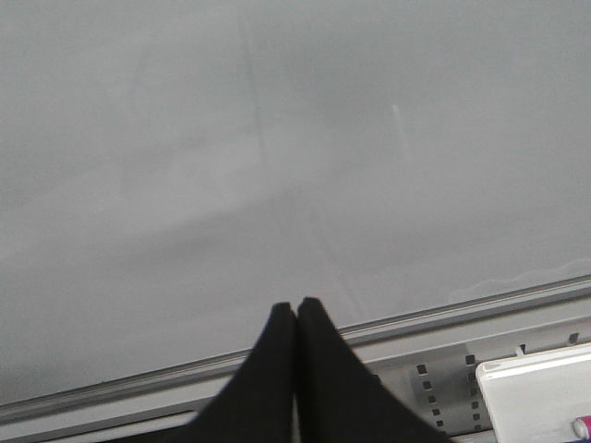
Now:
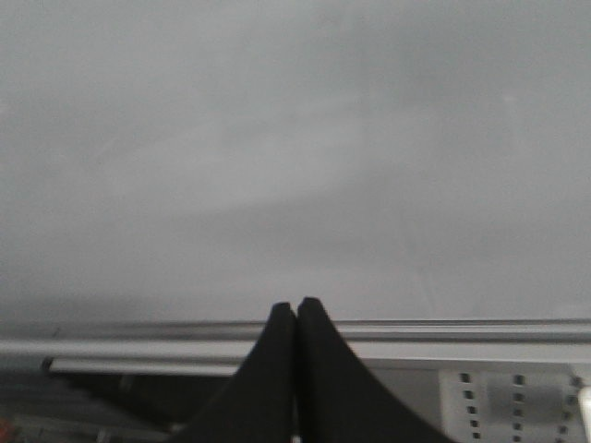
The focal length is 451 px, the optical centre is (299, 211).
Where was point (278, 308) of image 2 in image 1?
on the gripper
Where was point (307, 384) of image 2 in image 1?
on the gripper
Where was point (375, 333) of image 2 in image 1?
hidden
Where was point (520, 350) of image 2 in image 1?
[423, 338]
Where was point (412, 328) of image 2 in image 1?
hidden
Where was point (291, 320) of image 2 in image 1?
on the gripper
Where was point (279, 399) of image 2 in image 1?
on the gripper
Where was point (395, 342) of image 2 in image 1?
hidden
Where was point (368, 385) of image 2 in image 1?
on the gripper
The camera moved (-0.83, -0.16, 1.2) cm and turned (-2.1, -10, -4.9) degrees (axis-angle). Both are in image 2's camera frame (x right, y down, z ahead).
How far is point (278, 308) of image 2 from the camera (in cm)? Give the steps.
In image 1: it moves with the camera, so can't triangulate
Depth by eye ≈ 10.6 cm
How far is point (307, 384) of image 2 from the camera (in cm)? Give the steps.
In image 1: it moves with the camera, so can't triangulate
Depth by eye ≈ 8.7 cm
